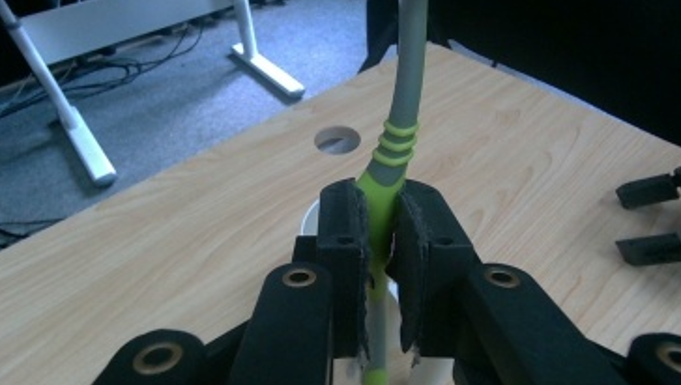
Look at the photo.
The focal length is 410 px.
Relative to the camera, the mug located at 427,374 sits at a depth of 214 millimeters.
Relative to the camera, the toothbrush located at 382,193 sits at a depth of 99 millimeters.
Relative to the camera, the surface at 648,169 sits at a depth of 396 millimeters.
